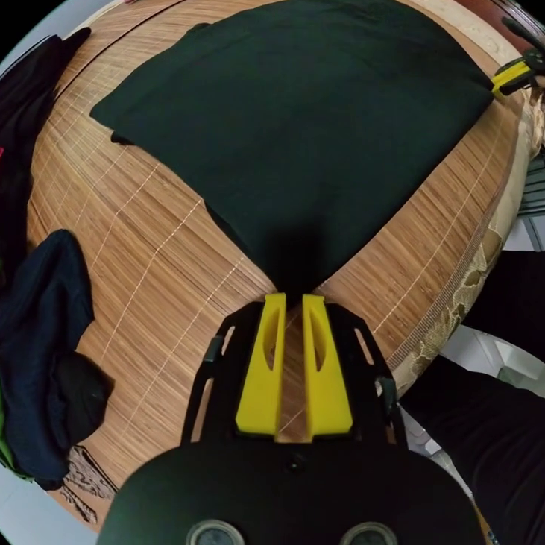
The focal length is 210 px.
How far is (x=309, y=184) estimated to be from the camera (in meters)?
0.19

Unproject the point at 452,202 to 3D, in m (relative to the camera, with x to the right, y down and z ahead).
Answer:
(0.198, -0.087, 0.177)

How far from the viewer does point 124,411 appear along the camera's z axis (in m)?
0.19

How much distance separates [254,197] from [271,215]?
24mm

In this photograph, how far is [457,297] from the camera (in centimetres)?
17.5

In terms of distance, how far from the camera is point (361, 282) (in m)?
0.18

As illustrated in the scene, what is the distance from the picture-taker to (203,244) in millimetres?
189

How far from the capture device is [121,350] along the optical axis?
0.19m

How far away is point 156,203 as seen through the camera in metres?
0.19

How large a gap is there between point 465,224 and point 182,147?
1.054ft

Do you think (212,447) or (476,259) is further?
(476,259)

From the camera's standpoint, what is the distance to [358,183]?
185mm

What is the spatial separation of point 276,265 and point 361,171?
0.408ft

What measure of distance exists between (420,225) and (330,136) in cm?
12.6

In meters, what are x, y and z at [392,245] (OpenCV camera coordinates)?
(0.111, -0.028, 0.179)

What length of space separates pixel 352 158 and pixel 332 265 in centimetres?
10.9

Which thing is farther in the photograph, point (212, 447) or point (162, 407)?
point (162, 407)

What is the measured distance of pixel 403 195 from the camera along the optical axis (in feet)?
0.59

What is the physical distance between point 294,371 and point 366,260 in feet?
0.40

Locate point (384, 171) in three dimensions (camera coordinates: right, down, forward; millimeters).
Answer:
(109, -105, 184)

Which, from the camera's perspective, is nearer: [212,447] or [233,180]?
[212,447]
